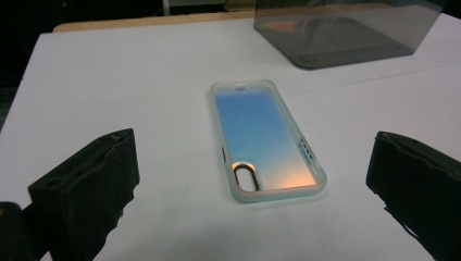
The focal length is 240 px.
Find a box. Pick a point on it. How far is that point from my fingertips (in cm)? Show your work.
Where the fingertips would meet: at (250, 146), depth ≈ 11.4 cm
Box: at (327, 33), depth ≈ 28.2 cm
Ahead = object depth − fingertip depth = 28.2 − 11.4 = 16.8 cm
Right of the fingertips ≈ 10.7 cm
Down from the fingertips ≈ -12.5 cm
Straight-line distance = √(ahead² + right² + down²) = √(16.8² + 10.7² + (-12.5)²) = 23.5 cm
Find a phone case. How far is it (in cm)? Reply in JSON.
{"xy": [264, 146], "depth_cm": 21.2}
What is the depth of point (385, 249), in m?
0.15
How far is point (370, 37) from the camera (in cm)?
31.2
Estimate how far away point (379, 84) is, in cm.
30.2
